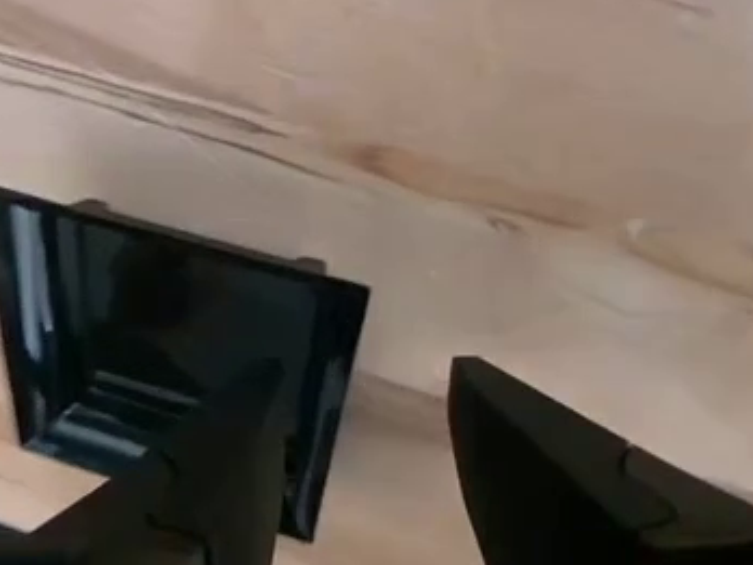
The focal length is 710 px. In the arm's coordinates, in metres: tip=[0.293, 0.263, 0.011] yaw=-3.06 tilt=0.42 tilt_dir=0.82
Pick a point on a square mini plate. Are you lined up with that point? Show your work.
Square mini plate: at (172, 353)
Going straight down, the gripper lands at: (397, 315)
Gap right in the picture ~ -0.039 m
Gap up in the picture ~ -0.011 m
Picture right, in the arm's axes = (cos(yaw), sin(yaw)) = (cos(-3.06), sin(-3.06)) = (-0.997, -0.082)
Picture up, in the arm's axes = (-sin(yaw), cos(yaw)) = (0.082, -0.997)
Move = gap right * picture right + gap up * picture up = -0.039 * (-0.997, -0.082) + (-0.011) * (0.082, -0.997) = (0.038, 0.014) m
New position = tip + move = (0.293, 0.263) + (0.038, 0.014) = (0.331, 0.277) m
Length of the move = sqrt(0.038**2 + 0.014**2) = 0.040 m
Lined up (within 0.02 m)? 0.040 >= 0.02, so no
